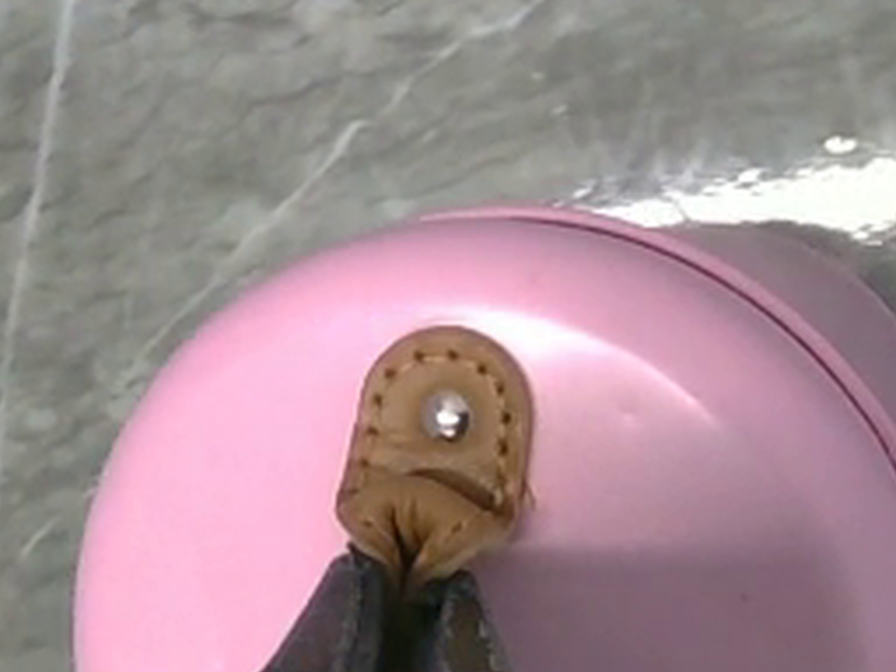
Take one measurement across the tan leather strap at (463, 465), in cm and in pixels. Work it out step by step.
Physical size ≈ 1.9 cm
Edges: (354, 440), (525, 480)
Size in pixels = √((525 − 354)² + (480 − 440)²) = 176 px
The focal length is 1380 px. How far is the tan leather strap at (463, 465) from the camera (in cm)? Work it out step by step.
Depth = focal length × physical size ÷ size in pixels = 1380 × 1.9 ÷ 176 = 14.9 cm
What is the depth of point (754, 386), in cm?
14.8
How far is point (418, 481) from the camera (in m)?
0.144
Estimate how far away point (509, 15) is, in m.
0.307
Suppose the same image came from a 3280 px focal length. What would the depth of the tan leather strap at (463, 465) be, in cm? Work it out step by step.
Depth = focal length × physical size ÷ size in pixels = 3280 × 1.9 ÷ 176 = 35.4 cm
